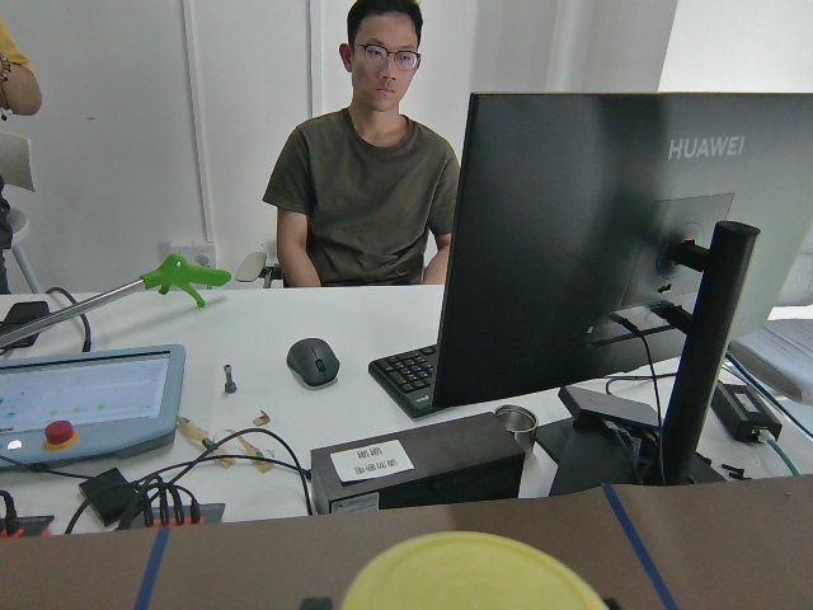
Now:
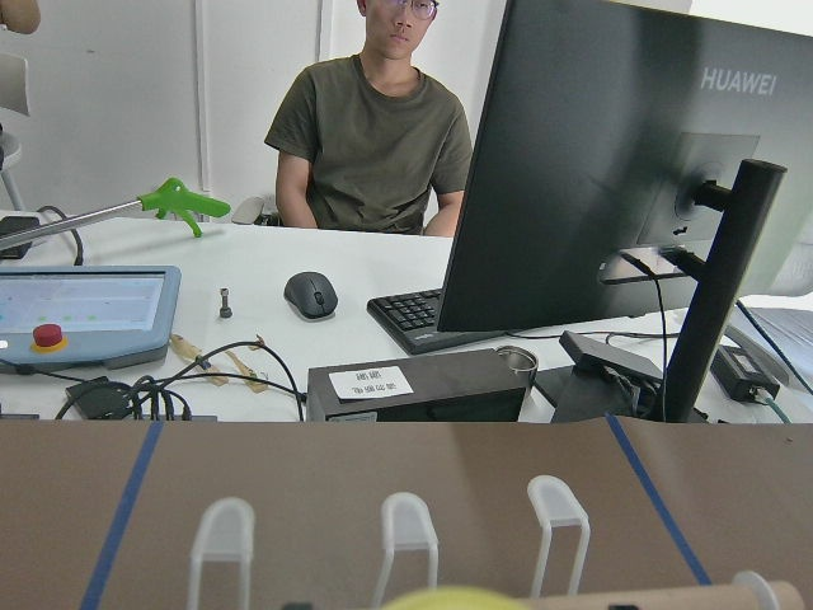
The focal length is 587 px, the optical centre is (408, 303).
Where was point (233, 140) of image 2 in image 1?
[233, 191]
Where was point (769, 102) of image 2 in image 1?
[739, 161]
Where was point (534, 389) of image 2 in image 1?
[536, 445]
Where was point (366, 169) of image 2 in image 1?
[363, 219]
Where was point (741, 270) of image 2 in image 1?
[726, 325]
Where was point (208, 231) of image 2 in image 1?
[211, 300]
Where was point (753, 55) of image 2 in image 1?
[718, 121]
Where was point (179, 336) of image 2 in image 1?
[186, 418]
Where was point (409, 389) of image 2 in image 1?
[410, 464]
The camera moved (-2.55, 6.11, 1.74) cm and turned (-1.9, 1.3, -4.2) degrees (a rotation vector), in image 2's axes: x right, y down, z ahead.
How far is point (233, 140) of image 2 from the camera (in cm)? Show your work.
Match in image 1: (233, 191)
Lens distortion: small
Corrected for the turn = (233, 191) rotated by (1.9, -1.3, 4.2) degrees = (227, 157)
Shift in y = 157 - 140 = 17 px
Pixels from centre = 157 - 303 = -146 px
Depth = (focal length * move down - pixels from centre * move ahead) / shift = (587 * 6.11 - (-146) * 1.74) / 17 = (3586.57 - (-254.04)) / 17 = 3840.61 / 17 = 225.9 cm
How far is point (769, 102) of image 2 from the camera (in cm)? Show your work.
Match in image 1: (739, 161)
Lens distortion: small
Corrected for the turn = (739, 161) rotated by (1.9, -1.3, 4.2) degrees = (734, 166)
Shift in y = 166 - 102 = 64 px
Pixels from centre = 166 - 303 = -137 px
Depth = (focal length * move down - pixels from centre * move ahead) / shift = (587 * 6.11 - (-137) * 1.74) / 64 = (3586.57 - (-238.38)) / 64 = 3824.95 / 64 = 59.8 cm
